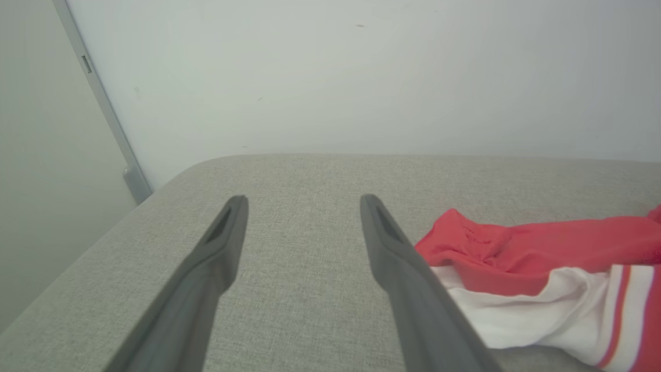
[request] What's the depth to the spot at 578,53?
A) 0.44 m B) 0.90 m C) 1.83 m
[reply] A
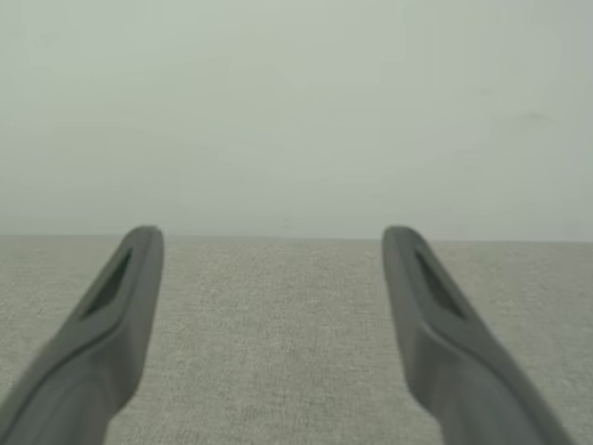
[request] What's the depth to the spot at 581,315?
A) 0.23 m B) 0.59 m C) 0.37 m
[reply] C
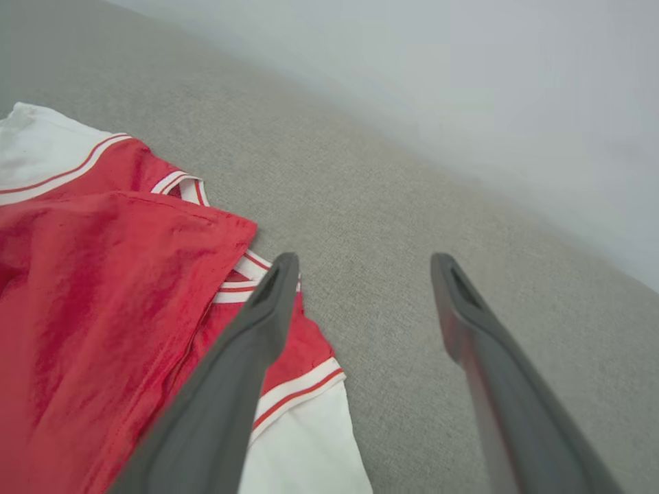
[request] What's the depth to the spot at 307,52?
A) 1.18 m B) 0.58 m C) 2.41 m D) 0.28 m
[reply] B
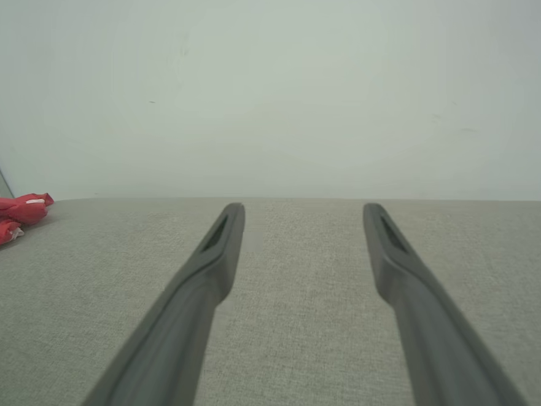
[request] What's the depth to the spot at 537,347?
A) 0.10 m B) 0.20 m C) 0.05 m D) 0.02 m
[reply] B
